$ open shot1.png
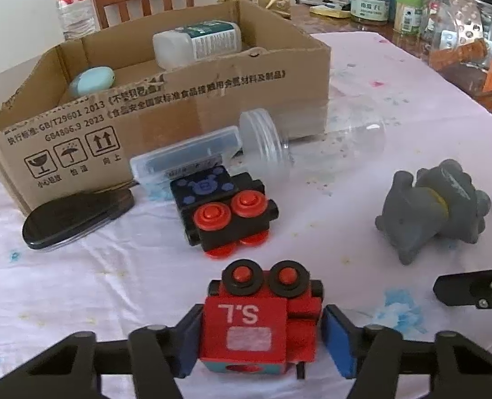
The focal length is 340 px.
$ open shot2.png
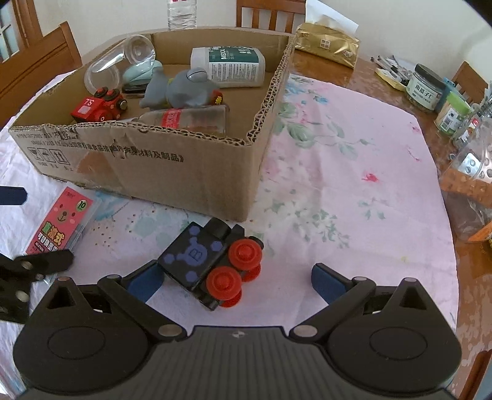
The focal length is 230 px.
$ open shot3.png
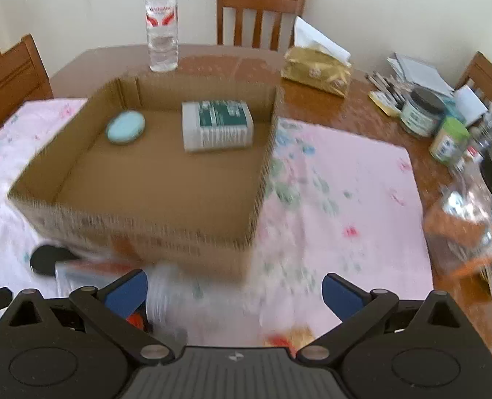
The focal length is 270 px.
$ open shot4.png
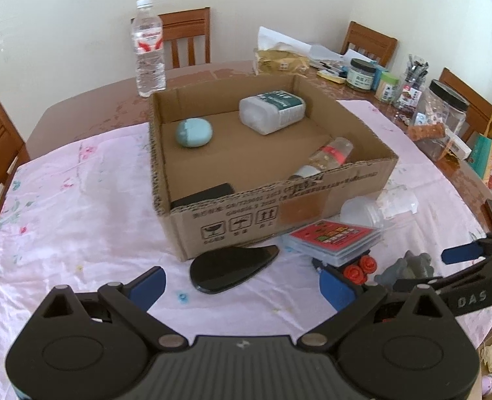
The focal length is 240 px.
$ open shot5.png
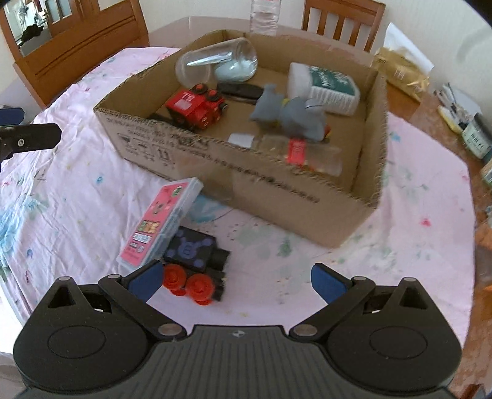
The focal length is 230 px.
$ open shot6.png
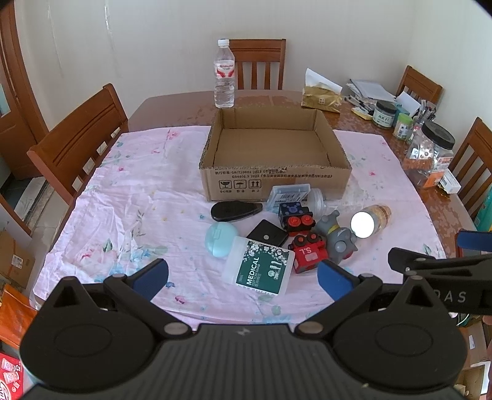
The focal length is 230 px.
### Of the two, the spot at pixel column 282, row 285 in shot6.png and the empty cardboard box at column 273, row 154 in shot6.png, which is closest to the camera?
spot at pixel column 282, row 285 in shot6.png

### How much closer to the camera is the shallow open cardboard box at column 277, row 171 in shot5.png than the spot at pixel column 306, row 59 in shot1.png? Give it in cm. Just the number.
7.6

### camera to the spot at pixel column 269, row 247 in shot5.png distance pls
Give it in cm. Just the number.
19.1

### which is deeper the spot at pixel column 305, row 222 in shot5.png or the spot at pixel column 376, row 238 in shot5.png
spot at pixel column 376, row 238 in shot5.png

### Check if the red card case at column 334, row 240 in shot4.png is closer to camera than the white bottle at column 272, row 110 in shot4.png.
yes

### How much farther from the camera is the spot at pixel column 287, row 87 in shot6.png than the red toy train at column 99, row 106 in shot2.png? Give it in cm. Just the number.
116.8

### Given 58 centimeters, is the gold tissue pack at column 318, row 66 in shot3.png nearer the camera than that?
yes

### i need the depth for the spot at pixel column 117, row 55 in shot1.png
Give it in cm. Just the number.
38.5

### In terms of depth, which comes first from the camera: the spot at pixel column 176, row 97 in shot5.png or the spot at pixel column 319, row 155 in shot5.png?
spot at pixel column 319, row 155 in shot5.png

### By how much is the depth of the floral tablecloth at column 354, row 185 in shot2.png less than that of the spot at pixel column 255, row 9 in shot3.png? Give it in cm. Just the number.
77.5

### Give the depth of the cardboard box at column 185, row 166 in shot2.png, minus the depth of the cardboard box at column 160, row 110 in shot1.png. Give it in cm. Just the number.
-8.5

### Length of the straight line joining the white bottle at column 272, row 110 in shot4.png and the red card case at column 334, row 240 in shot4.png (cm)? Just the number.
20.5

